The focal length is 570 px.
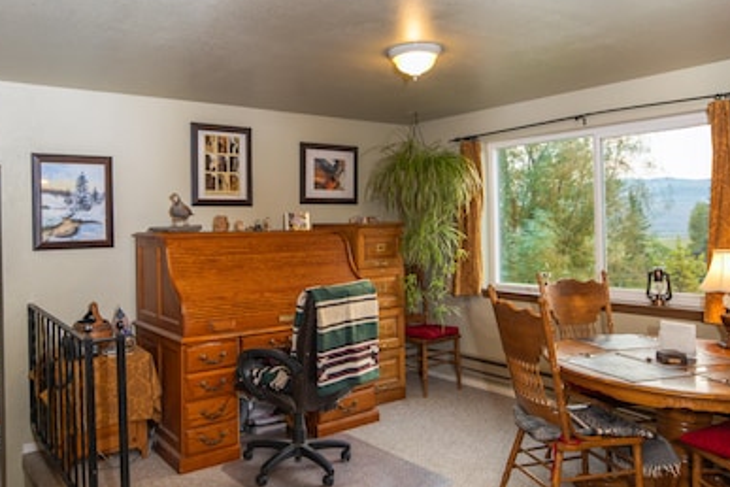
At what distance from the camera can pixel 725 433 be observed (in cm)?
245

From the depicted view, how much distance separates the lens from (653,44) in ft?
10.6

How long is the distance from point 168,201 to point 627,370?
10.0ft

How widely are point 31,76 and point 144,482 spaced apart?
8.12 feet

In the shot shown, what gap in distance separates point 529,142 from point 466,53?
1.71m

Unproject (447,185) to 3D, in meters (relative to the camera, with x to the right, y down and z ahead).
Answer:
(0.63, -0.46, 4.55)

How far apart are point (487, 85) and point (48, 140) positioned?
300 cm

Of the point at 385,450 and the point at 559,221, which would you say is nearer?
the point at 385,450

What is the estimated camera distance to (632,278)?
4.24 metres

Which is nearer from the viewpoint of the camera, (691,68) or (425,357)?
(691,68)

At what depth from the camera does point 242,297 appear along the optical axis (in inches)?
141

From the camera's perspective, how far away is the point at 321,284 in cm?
409

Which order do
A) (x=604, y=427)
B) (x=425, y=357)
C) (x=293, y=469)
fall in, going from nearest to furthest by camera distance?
(x=604, y=427)
(x=293, y=469)
(x=425, y=357)

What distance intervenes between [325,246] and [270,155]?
3.22ft

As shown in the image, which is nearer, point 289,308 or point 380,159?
point 289,308

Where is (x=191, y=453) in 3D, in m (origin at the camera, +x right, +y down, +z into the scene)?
(-1.01, 1.22, 3.23)

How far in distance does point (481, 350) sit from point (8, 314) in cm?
364

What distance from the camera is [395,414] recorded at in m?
4.22

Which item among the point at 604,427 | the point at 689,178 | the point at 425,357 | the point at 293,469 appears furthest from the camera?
the point at 425,357

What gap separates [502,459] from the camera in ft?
11.3

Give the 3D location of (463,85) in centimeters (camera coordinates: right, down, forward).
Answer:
(66, -110, 404)

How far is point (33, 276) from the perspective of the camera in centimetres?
345

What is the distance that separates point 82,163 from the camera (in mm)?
3602
